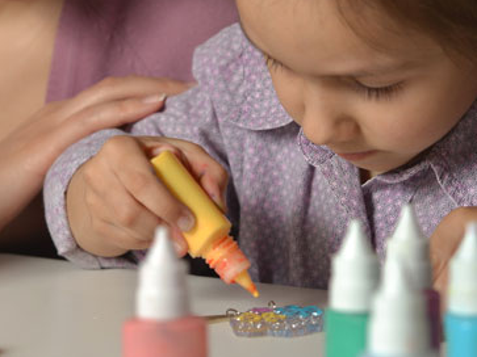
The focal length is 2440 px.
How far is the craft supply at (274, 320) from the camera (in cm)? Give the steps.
Edges: (228, 320), (323, 320)
True size ≈ 4.2 cm
Size in pixels = 323 - 228 = 95 px
Depth = focal length · true size / size in pixels = 2440 · 4.2 / 95 = 107.9 cm
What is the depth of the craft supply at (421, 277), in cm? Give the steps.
Edges: (406, 204), (437, 349)
True size ≈ 5.6 cm
Size in pixels = √((437 - 406)² + (349 - 204)²) = 148 px
Depth = focal length · true size / size in pixels = 2440 · 5.6 / 148 = 92.3 cm
